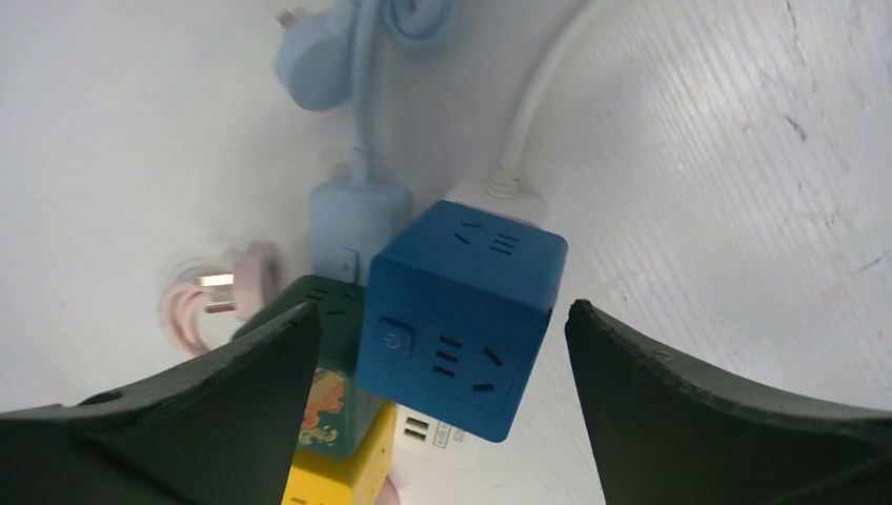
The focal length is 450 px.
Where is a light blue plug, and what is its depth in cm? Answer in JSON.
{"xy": [313, 60], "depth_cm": 18.7}
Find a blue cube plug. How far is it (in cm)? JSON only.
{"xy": [469, 268], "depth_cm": 14.1}
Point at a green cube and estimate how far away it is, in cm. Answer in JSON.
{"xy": [342, 405], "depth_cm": 17.8}
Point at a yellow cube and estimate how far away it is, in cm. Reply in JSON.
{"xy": [329, 481], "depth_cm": 20.2}
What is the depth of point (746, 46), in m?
0.17
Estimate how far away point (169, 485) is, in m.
0.07
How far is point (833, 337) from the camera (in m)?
0.20
